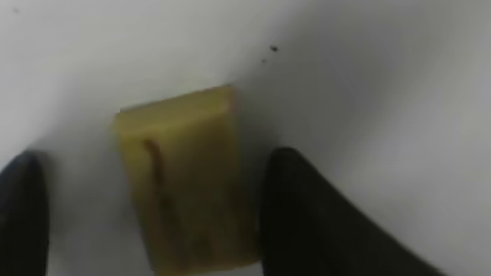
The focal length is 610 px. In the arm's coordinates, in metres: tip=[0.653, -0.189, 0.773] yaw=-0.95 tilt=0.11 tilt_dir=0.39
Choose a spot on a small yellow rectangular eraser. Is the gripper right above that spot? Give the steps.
Small yellow rectangular eraser: at (184, 183)
Spot straight below the gripper: (156, 197)
Gap right in the picture ~ 0.004 m
Gap up in the picture ~ 0.009 m
Picture right, in the arm's axes = (cos(yaw), sin(yaw)) = (cos(-0.95), sin(-0.95)) = (0.582, -0.813)
Picture up, in the arm's axes = (-sin(yaw), cos(yaw)) = (0.813, 0.582)
Move = gap right * picture right + gap up * picture up = 0.004 * (0.582, -0.813) + 0.009 * (0.813, 0.582) = (0.010, 0.002) m
Target = tip + move = (0.653, -0.189) + (0.010, 0.002) = (0.663, -0.187) m
Distance to move = sqrt(0.010**2 + 0.002**2) = 0.010 m
Lined up (within 0.02 m)? 0.010 < 0.02, so yes
